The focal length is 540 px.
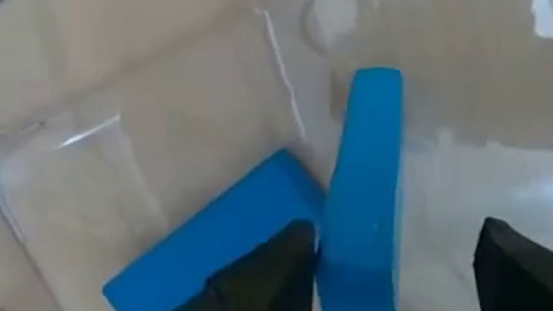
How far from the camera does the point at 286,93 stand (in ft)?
0.597

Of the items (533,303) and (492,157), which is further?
(492,157)

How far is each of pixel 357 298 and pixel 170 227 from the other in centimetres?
12.5

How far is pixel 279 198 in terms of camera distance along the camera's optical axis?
0.579 feet

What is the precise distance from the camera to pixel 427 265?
0.596 feet

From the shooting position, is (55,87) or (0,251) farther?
(0,251)

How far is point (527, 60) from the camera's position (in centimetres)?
15.1

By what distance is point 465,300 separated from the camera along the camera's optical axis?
0.592 ft

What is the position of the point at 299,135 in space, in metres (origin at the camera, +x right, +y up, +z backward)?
(0.009, 0.007, -0.184)

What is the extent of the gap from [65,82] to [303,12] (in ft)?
0.317

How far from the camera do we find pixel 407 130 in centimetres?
17.0

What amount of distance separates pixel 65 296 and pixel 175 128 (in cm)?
9.8

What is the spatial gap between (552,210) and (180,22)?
0.137 m

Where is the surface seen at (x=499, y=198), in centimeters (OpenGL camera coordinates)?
(7.2, -1.4, -16.6)

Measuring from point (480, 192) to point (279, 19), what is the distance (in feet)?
0.281

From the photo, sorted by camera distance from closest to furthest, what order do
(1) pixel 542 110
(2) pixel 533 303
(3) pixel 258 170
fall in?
(2) pixel 533 303, (1) pixel 542 110, (3) pixel 258 170

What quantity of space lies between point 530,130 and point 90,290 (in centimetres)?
18.6

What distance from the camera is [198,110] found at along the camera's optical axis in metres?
0.196

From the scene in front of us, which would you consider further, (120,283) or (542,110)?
(120,283)

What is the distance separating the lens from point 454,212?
173 mm

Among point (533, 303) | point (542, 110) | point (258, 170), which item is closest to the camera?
point (533, 303)

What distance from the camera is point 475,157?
165 mm

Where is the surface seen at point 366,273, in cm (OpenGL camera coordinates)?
(1.7, -2.2, -10.0)
